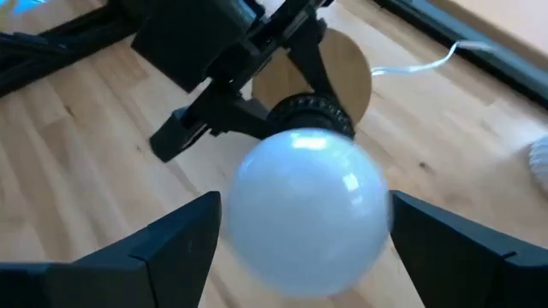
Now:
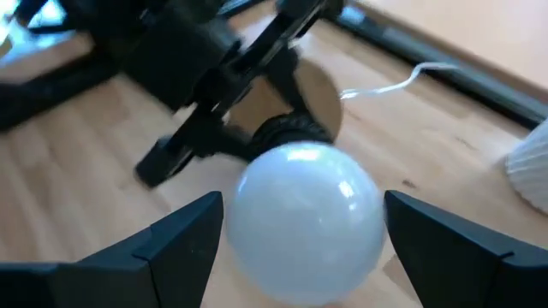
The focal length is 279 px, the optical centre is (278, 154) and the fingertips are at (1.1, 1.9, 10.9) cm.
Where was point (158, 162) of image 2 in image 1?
[172, 135]
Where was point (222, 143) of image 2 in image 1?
[237, 118]
